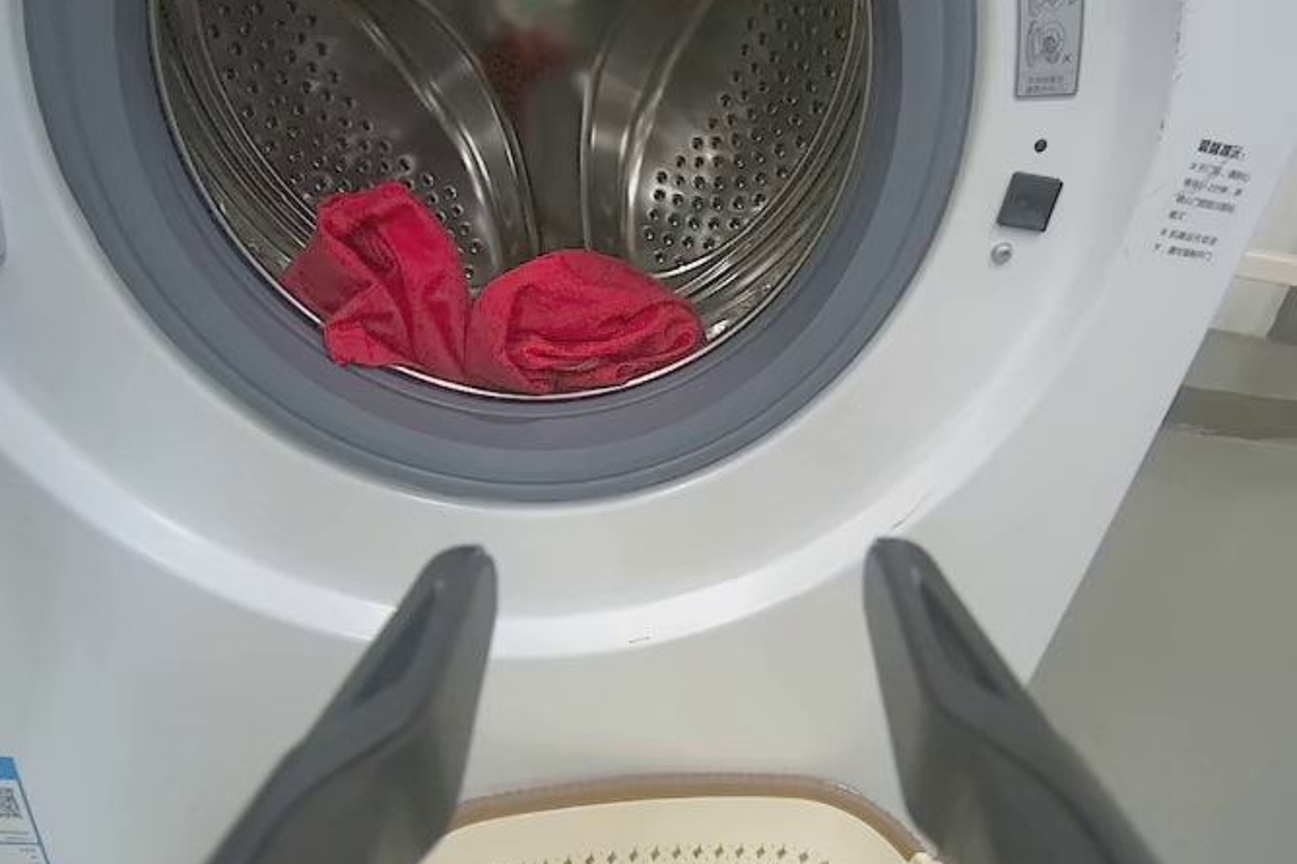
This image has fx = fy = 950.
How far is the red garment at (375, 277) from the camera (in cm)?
46.4
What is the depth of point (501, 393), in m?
0.48
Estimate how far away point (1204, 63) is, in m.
0.36
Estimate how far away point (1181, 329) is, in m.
0.41
